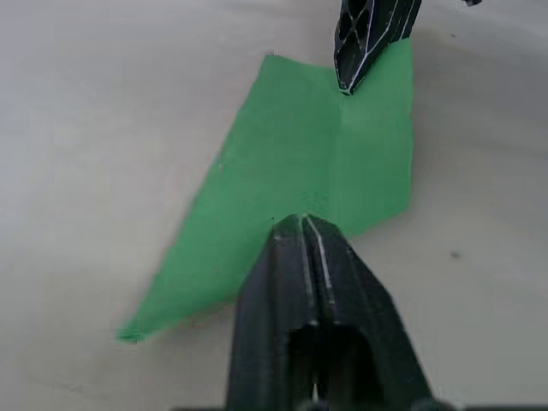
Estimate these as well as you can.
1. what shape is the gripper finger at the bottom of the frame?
It's a tapered wedge that narrows to a blunt tip.
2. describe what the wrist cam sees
A thin green piece, like paper or cloth, lies on a pale, lightly marked surface. A dark gripper finger reaches in from the bottom and overlaps its lower edge. Another dark tip with light edge lines touches it near the top.
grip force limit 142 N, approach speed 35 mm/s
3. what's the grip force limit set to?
142 N
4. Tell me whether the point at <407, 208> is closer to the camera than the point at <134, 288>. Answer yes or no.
no
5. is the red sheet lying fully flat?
There's no red sheet in view; the flat piece here is green.
